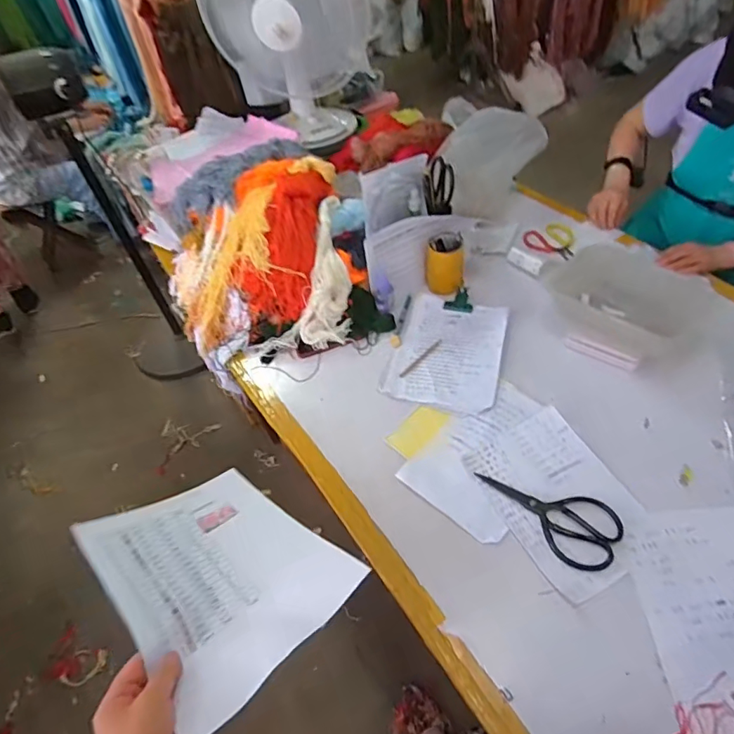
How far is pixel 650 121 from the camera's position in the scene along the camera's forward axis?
1348mm

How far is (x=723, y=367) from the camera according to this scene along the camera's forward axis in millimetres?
975

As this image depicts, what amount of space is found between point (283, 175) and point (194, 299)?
0.355 m

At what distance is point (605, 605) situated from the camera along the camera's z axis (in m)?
0.691

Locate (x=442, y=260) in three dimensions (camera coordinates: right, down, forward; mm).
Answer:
(180, -253, 1148)

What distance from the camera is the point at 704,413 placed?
903mm

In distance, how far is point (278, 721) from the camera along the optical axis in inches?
46.55

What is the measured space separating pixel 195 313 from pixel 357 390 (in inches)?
17.67

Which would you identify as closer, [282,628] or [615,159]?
[282,628]

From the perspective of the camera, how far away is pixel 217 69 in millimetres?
1498

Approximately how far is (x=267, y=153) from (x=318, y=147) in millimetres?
312

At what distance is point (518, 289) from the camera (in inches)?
46.60

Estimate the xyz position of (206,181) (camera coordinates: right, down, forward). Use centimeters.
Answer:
(-39.4, -45.6, 121.4)

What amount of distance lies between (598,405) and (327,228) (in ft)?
2.329

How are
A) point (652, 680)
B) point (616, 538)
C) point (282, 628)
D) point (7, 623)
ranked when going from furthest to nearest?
point (7, 623)
point (616, 538)
point (652, 680)
point (282, 628)

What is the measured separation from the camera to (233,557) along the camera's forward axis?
579mm

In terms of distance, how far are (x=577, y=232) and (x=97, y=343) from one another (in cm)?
196.7

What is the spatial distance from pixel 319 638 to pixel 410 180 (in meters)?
1.193

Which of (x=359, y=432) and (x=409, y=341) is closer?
(x=359, y=432)

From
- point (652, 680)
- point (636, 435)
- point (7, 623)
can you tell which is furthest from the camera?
point (7, 623)

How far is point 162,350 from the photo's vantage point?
2.072 meters

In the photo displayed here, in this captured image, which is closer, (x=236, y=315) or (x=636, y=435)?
(x=636, y=435)

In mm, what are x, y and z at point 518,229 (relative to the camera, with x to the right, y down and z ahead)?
(427, -386, 1348)
